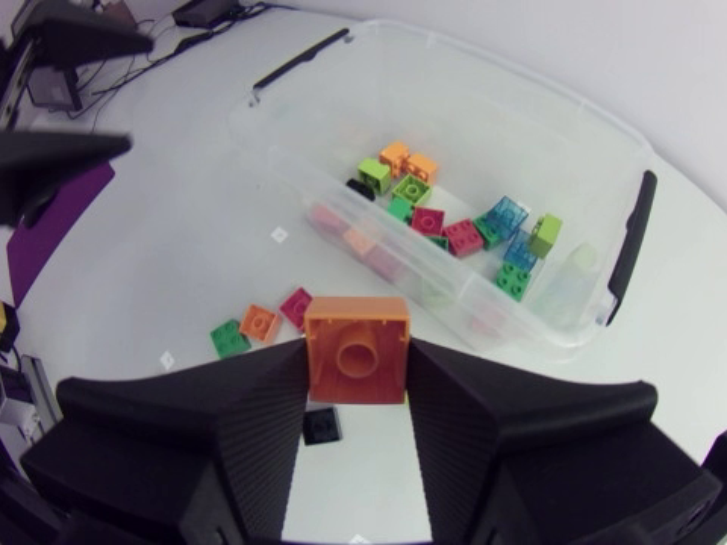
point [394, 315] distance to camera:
3.8 in
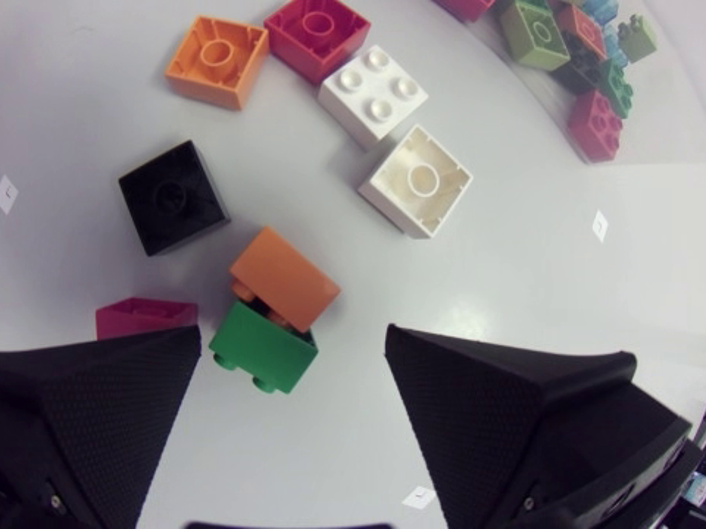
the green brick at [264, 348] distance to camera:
4.0 in
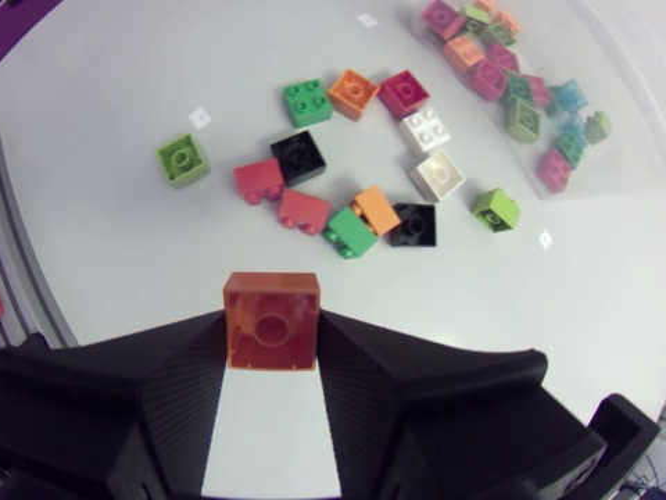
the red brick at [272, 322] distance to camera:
3.7 in
